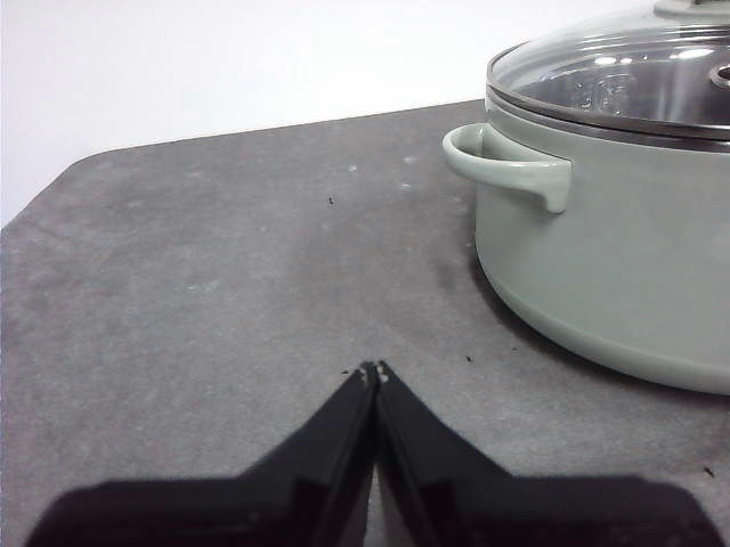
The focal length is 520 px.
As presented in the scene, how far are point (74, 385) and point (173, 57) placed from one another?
50.9 centimetres

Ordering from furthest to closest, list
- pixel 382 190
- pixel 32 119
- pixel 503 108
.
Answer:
pixel 32 119 > pixel 382 190 > pixel 503 108

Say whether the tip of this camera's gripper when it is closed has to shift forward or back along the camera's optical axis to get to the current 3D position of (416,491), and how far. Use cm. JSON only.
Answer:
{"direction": "back", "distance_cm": 5.8}

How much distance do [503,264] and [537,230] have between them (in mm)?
44

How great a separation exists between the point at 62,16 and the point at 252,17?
23.0 cm

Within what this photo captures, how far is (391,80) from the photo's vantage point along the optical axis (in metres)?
0.744

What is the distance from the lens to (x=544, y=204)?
0.791 feet

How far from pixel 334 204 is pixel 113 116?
401 millimetres

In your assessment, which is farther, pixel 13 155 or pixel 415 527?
pixel 13 155

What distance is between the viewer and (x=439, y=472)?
79 mm

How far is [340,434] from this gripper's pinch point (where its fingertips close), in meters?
0.041

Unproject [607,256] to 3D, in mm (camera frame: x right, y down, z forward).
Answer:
(105, -8, 233)

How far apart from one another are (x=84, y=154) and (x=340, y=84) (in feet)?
1.215

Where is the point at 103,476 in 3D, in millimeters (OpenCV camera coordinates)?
(-136, 102, 262)

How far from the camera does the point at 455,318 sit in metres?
0.338

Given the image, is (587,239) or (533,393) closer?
(587,239)

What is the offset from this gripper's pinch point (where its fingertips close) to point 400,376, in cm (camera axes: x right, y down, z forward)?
(1.6, 3.3, 16.7)

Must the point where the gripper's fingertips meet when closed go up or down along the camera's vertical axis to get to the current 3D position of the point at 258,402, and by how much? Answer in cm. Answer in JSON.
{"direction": "down", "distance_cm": 4.6}

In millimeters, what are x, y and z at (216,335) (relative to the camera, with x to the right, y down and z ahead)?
(-106, 42, 350)

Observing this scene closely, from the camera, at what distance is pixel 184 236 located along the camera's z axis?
0.483m

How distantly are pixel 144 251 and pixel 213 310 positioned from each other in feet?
0.446

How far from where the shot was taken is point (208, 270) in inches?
16.72

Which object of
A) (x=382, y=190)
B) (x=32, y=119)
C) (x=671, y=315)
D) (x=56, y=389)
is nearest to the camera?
(x=671, y=315)

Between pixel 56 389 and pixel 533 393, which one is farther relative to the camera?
pixel 56 389

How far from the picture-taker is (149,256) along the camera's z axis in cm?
45.4

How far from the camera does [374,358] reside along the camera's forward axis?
1.034 ft

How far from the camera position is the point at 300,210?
0.505 metres
